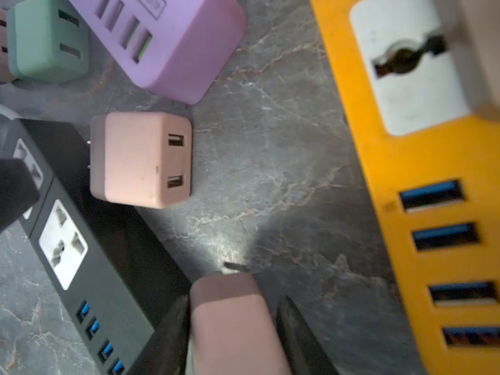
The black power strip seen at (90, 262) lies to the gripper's left.
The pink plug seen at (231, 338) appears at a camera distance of seven centimetres.
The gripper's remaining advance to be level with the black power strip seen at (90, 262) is three centimetres.
